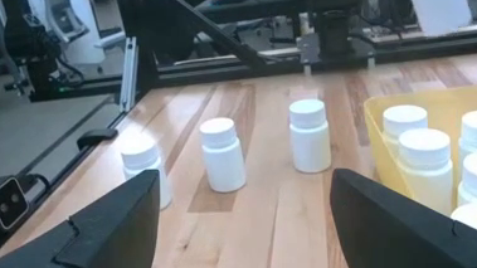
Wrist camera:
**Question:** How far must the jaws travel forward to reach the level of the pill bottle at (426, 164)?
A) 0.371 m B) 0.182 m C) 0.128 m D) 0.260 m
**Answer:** B)

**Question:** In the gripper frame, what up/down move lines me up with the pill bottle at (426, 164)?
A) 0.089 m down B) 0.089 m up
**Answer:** A)

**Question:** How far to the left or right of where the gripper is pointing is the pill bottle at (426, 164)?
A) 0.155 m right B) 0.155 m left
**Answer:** A)

